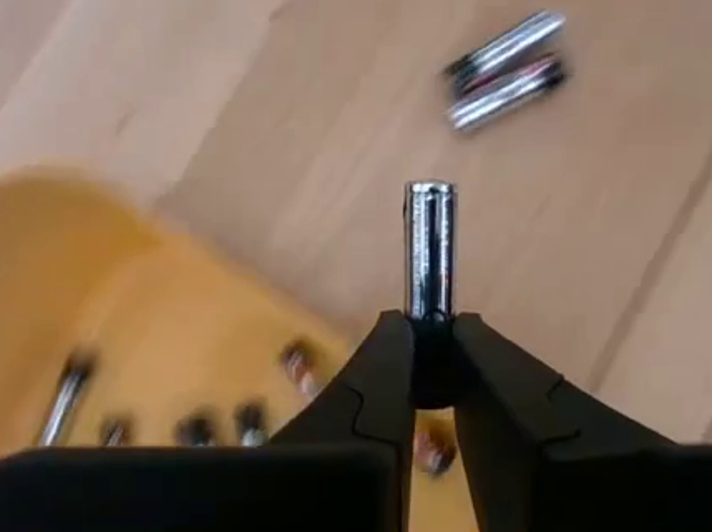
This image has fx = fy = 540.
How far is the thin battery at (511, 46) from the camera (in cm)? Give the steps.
Physical span: about 5.3 cm
Edges: (451, 83), (562, 16)
Span in pixels = sqrt((562 - 451)^2 + (83 - 16)^2) = 130 px
Depth = focal length * physical span / span in pixels = 540 * 5.3 / 130 = 22.0 cm
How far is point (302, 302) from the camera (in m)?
0.221
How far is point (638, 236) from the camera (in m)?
0.212
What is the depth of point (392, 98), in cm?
22.6
